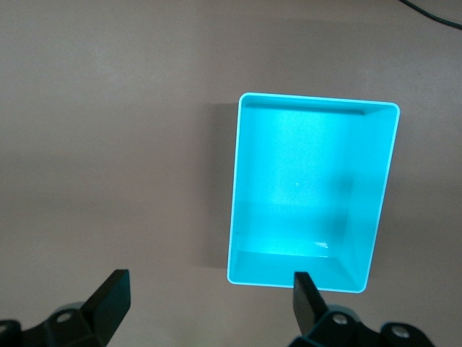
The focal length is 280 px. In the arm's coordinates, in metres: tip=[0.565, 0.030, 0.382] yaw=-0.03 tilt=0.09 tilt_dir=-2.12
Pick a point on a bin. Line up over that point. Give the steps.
Bin: at (242, 181)
Going straight down, the gripper lands at: (232, 177)
Gap right in the image ≈ 0.017 m
Gap up in the image ≈ -0.027 m
Image right, in the arm's axes = (cos(yaw), sin(yaw)) = (cos(-0.03), sin(-0.03)) = (1.000, -0.030)
Image up, in the arm's axes = (-sin(yaw), cos(yaw)) = (0.030, 1.000)
Move = gap right · image right + gap up · image up = 0.017 · (1.000, -0.030) + (-0.027) · (0.030, 1.000) = (0.016, -0.028) m
Target = tip + move = (0.565, 0.030) + (0.016, -0.028) = (0.581, 0.002) m
Distance to move = √(0.016² + (-0.028)²) = 0.032 m
Already lined up (within 0.02 m)? 0.032 ≥ 0.02, so no
